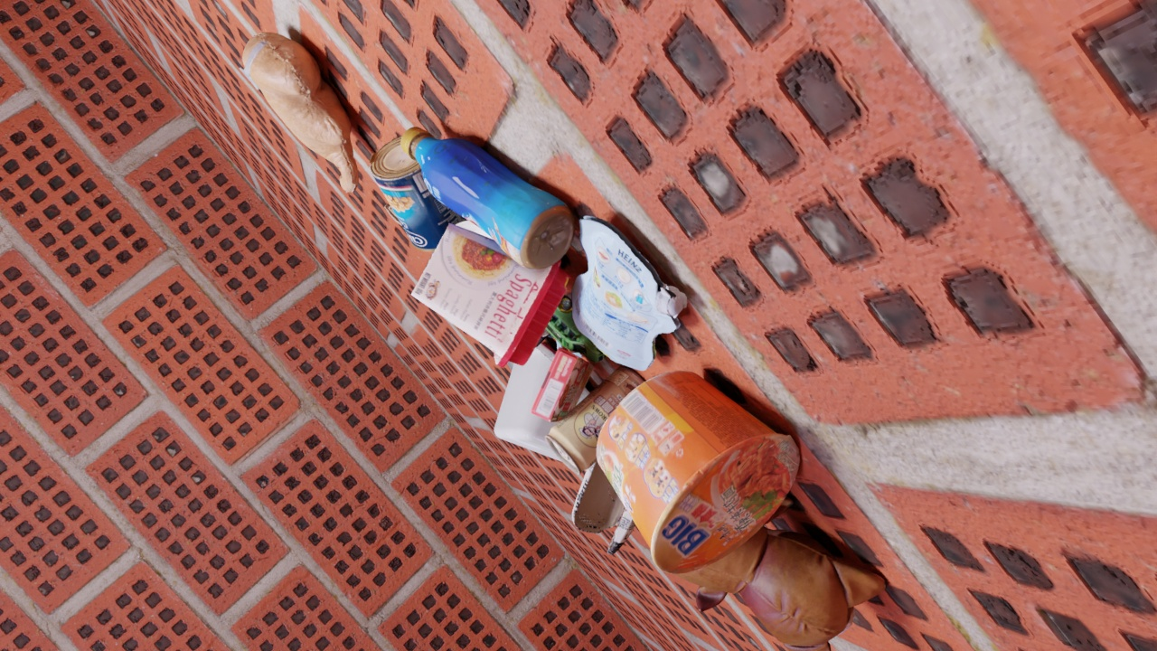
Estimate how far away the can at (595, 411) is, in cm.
88.8
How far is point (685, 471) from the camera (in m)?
0.65
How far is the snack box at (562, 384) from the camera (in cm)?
92.3
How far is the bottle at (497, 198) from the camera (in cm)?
76.2
